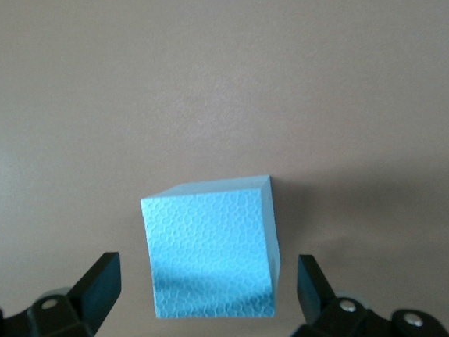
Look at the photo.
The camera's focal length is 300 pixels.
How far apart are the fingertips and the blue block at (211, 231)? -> 3.2 centimeters
